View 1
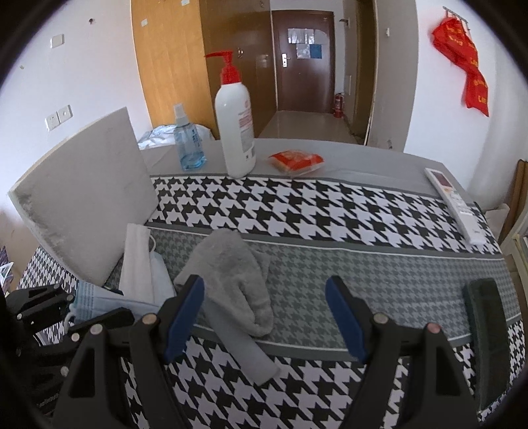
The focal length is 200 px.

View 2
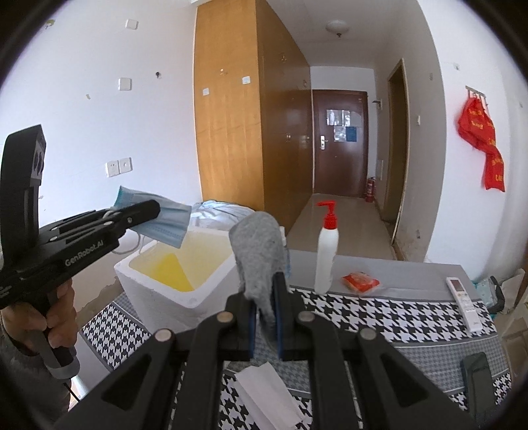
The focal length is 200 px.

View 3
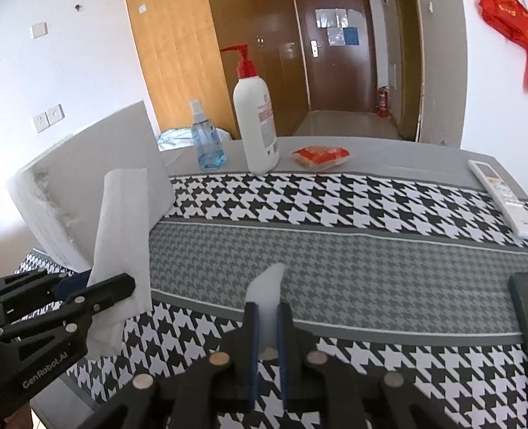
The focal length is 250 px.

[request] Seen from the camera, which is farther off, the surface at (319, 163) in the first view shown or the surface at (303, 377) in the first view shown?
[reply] surface at (319, 163) in the first view shown
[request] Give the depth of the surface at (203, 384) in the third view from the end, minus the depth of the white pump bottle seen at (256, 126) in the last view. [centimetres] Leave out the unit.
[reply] -21.9
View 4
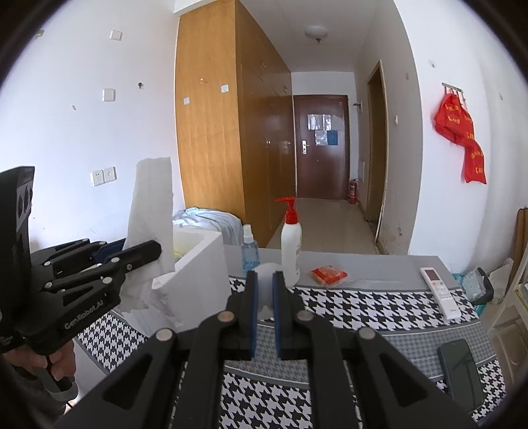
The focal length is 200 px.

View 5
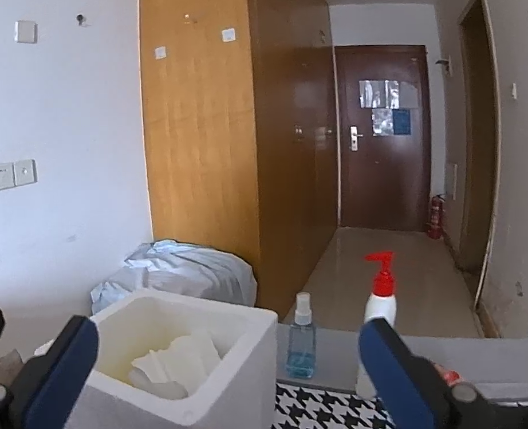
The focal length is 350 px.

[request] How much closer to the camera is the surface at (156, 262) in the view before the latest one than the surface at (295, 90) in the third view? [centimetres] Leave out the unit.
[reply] 262.1
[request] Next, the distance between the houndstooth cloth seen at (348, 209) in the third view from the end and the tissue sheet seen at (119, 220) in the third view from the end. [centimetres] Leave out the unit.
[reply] 23.4
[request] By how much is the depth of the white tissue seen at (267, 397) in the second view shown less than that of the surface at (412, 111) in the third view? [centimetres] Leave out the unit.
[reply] 194.9
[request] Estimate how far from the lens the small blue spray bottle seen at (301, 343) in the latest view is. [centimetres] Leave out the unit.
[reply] 46.4
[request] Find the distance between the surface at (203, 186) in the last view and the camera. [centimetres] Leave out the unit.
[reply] 160.1
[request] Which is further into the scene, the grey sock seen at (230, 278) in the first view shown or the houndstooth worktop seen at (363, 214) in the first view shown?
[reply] houndstooth worktop
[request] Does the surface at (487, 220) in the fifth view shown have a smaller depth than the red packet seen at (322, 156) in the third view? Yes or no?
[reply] No
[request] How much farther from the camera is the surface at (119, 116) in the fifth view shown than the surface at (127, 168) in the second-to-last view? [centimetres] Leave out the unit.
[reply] 38.7
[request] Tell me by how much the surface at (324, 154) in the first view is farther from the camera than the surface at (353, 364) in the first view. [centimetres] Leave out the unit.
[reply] 23.8
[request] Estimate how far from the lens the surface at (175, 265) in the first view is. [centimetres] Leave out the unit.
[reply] 20.3
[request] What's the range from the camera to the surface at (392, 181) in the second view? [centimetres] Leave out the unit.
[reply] 228.1
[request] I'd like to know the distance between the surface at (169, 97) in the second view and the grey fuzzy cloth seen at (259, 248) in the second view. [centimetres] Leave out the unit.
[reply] 156.1
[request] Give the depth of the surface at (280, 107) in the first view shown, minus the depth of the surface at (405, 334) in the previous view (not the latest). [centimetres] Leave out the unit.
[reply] 301.0
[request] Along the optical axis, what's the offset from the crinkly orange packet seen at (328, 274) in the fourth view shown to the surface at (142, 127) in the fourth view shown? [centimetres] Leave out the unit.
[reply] 69.1
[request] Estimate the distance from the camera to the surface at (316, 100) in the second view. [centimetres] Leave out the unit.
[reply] 313.5
